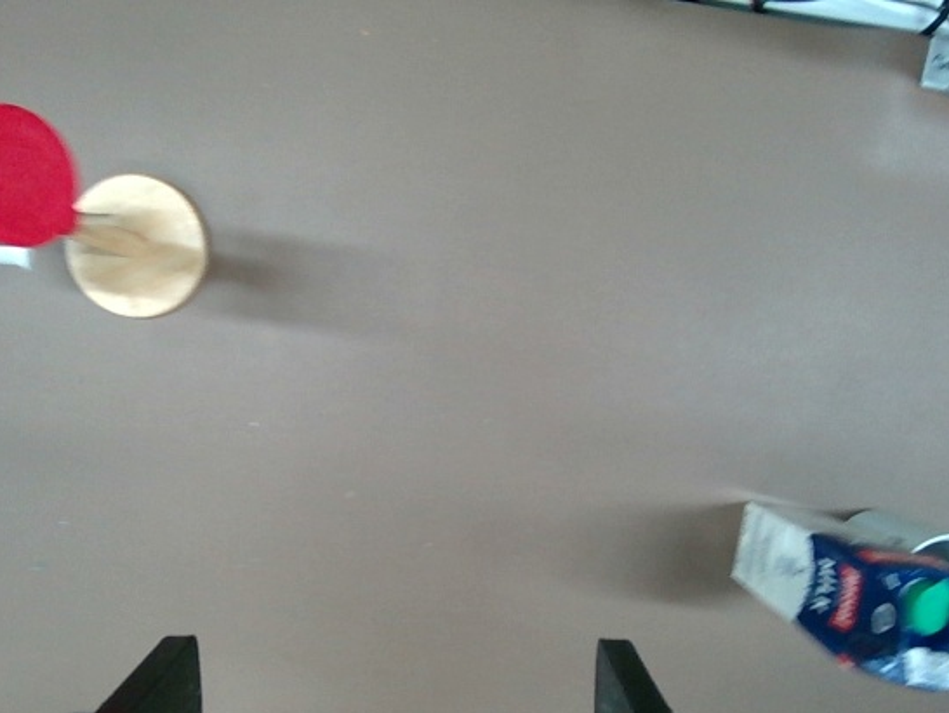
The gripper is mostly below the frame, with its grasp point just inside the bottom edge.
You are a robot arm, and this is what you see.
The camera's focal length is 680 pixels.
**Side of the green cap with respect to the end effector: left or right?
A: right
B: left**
A

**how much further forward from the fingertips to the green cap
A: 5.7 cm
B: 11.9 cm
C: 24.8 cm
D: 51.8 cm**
C

